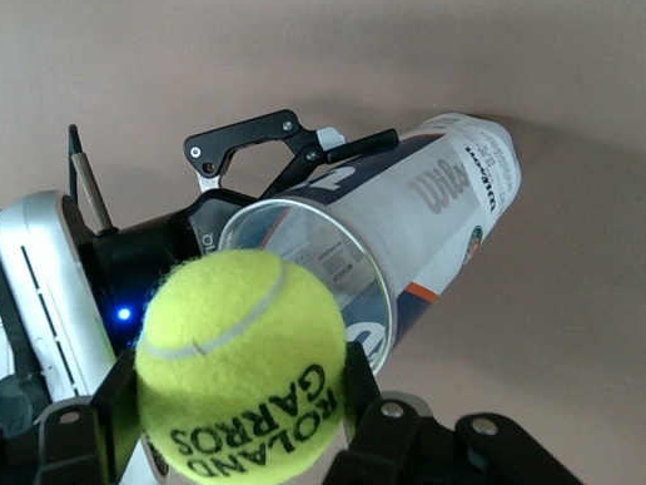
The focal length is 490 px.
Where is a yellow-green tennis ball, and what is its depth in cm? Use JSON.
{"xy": [240, 346], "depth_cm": 11.4}
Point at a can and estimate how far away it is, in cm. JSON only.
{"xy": [388, 224], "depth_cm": 17.0}
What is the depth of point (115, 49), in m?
0.521
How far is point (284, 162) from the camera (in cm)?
42.6
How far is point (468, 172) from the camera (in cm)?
23.4
